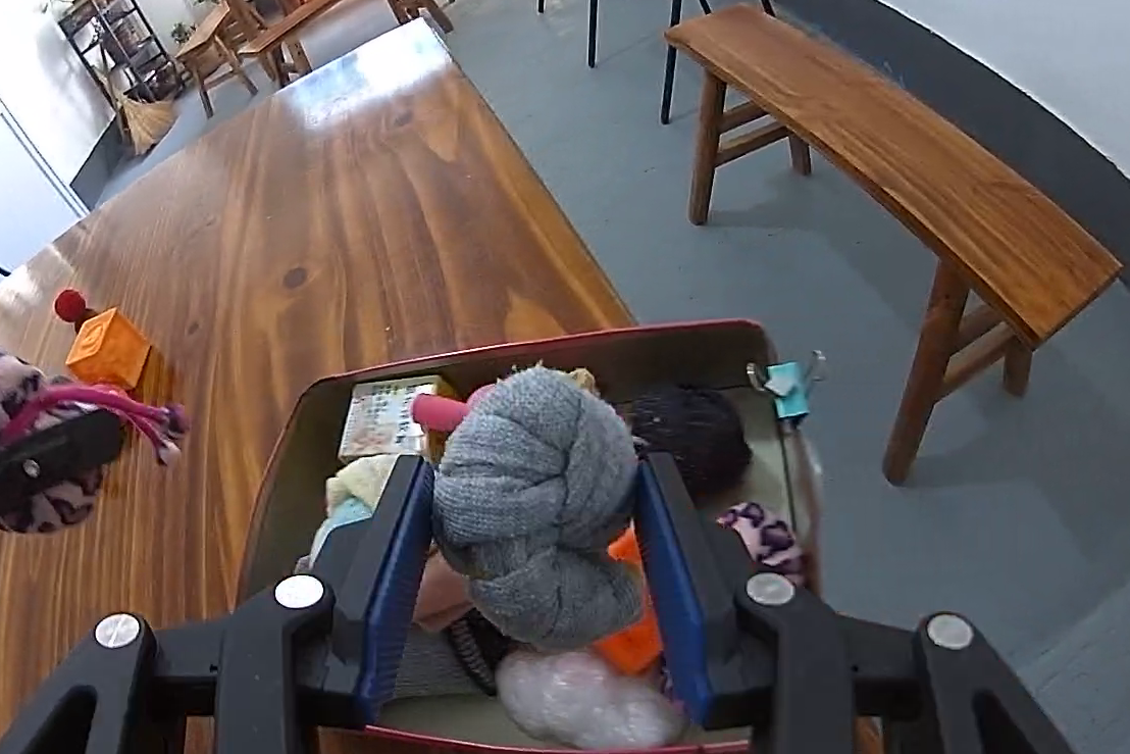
Give me the width of the grey knitted sock roll at (534, 479), please.
a. 1.0 cm
b. 3.4 cm
c. 0.6 cm
d. 1.9 cm
b.
Between the orange block at (110, 349) and the grey knitted sock roll at (534, 479), which is nearer the lens?
a. the grey knitted sock roll
b. the orange block
a.
Can you measure the orange block at (110, 349) to the grey knitted sock roll at (534, 479)?
a. 50.7 cm
b. 394.9 cm
c. 100.5 cm
d. 199.3 cm
a.
